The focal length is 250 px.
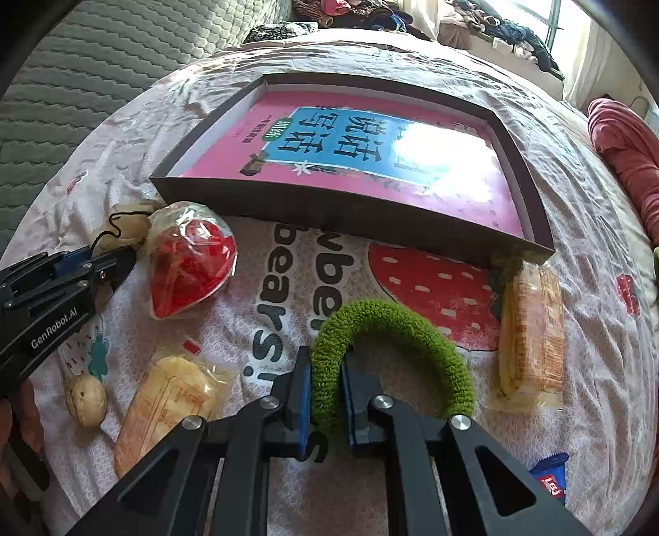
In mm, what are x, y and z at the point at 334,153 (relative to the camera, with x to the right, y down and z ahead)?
(6, -114, 193)

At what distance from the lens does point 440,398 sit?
3.97 inches

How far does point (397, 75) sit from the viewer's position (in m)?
0.288

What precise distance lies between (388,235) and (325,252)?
0.132 feet

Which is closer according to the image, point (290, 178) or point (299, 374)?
point (299, 374)

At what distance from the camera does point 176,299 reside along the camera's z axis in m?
0.110

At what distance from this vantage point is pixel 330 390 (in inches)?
3.80

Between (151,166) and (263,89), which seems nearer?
(151,166)

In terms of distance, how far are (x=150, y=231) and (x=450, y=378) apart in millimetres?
165

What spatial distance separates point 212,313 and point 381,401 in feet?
0.339

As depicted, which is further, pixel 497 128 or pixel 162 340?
pixel 497 128

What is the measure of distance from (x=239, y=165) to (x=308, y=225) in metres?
0.093

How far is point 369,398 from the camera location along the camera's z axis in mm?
79

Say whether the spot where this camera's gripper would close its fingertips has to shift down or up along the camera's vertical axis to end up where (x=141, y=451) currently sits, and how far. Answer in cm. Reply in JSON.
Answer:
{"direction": "down", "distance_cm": 3.5}

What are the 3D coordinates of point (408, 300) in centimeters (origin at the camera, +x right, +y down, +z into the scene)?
(4.5, 0.7, 13.7)

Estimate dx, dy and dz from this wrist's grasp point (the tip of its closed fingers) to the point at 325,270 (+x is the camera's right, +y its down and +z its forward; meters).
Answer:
(-0.002, -0.047, 0.020)

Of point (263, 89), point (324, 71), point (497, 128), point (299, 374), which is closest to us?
point (299, 374)

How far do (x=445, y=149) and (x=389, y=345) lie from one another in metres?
0.202

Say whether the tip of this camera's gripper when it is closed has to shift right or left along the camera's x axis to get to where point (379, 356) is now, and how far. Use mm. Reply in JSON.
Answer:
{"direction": "right", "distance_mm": 24}

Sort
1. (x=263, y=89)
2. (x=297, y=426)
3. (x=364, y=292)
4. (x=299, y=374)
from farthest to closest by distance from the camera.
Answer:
(x=263, y=89) → (x=364, y=292) → (x=299, y=374) → (x=297, y=426)

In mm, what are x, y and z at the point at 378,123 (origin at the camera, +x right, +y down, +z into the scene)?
(53, -170, 218)

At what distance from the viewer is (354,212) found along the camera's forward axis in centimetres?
14.3

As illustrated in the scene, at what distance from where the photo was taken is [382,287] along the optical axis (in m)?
0.141

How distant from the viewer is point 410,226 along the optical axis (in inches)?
5.48

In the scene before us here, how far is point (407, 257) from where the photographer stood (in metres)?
0.151

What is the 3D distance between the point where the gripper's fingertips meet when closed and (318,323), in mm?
19
